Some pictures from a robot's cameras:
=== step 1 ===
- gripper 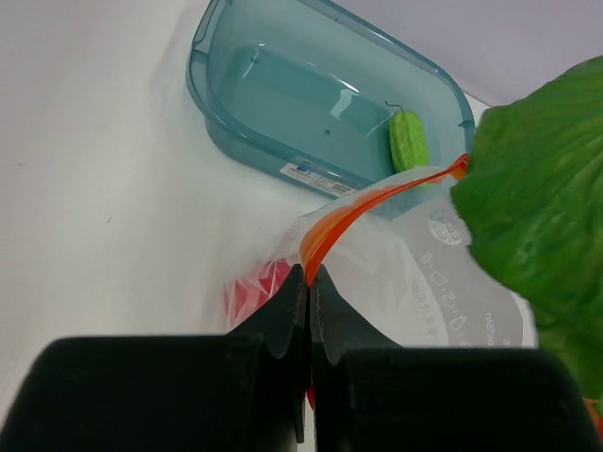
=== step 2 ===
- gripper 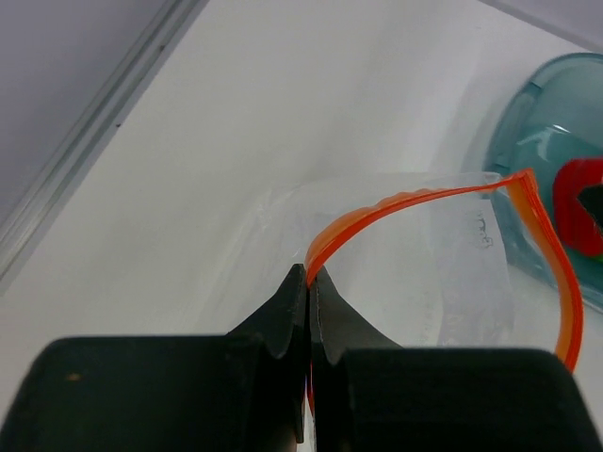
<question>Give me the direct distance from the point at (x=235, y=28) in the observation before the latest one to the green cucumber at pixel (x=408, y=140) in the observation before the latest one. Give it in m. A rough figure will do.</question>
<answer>It comes to 0.26 metres.</answer>
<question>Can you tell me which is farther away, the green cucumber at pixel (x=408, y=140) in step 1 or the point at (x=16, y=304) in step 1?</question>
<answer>That's the green cucumber at pixel (x=408, y=140) in step 1.</answer>
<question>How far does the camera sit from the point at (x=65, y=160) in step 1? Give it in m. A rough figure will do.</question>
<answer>It's roughly 0.34 metres from the lens.</answer>
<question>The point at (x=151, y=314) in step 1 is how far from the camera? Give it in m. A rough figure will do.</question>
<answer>Roughly 0.32 metres.</answer>
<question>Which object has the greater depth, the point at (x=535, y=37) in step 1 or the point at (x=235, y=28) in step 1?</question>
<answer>I'd go with the point at (x=535, y=37) in step 1.</answer>
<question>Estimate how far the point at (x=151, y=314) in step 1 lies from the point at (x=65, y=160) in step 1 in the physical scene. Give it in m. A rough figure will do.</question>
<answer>Roughly 0.16 metres in a straight line.</answer>
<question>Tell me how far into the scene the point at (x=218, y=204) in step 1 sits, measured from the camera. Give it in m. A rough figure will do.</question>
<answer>0.39 metres from the camera.</answer>
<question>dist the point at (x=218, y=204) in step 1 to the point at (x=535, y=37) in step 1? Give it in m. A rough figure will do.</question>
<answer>Straight line: 0.59 metres.</answer>
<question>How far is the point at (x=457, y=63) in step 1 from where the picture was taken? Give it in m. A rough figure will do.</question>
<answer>The point at (x=457, y=63) in step 1 sits about 0.67 metres away.</answer>
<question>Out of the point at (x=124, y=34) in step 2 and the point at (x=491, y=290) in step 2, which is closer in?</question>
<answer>I'd say the point at (x=491, y=290) in step 2.</answer>
